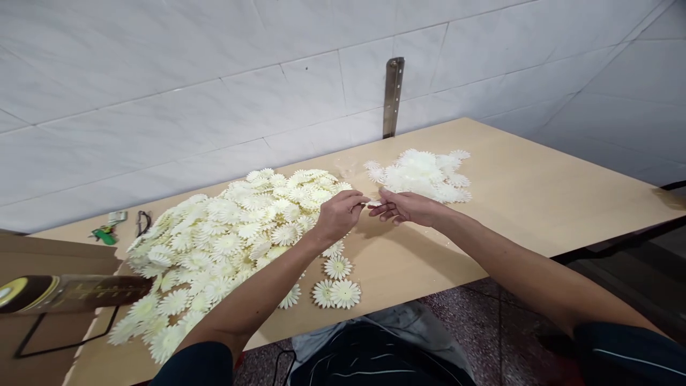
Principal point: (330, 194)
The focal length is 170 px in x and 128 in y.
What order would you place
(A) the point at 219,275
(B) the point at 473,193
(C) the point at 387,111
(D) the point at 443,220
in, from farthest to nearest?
(C) the point at 387,111 > (B) the point at 473,193 > (A) the point at 219,275 > (D) the point at 443,220

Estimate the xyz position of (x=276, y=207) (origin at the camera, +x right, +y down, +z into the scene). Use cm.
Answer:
(-13.9, 4.4, 42.6)

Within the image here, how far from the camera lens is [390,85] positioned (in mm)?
518

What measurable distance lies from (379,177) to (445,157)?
0.751 feet

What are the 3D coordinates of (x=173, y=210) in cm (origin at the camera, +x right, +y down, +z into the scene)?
(-53.9, 7.3, 57.0)

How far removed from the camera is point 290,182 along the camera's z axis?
52.8 centimetres

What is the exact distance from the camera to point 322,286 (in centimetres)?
33.3

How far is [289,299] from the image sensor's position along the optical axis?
1.085ft

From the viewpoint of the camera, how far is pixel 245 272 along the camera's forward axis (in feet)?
1.238

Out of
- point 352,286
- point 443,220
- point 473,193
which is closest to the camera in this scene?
point 443,220

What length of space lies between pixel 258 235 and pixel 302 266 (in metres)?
0.140

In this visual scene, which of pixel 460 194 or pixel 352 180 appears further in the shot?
pixel 352 180

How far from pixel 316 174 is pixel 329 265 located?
0.331 meters

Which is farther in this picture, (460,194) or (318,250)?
(460,194)

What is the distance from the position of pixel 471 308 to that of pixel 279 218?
1140 mm

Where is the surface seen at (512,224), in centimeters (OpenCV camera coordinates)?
(40.0, 8.9, 36.7)

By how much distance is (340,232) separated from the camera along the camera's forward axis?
29.8 cm

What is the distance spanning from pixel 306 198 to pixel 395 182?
0.831ft

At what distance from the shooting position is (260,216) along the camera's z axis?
1.297ft

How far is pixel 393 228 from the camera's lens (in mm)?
392

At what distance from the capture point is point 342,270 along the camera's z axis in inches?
13.78

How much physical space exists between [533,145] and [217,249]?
0.966 metres

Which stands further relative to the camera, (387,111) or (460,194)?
(387,111)
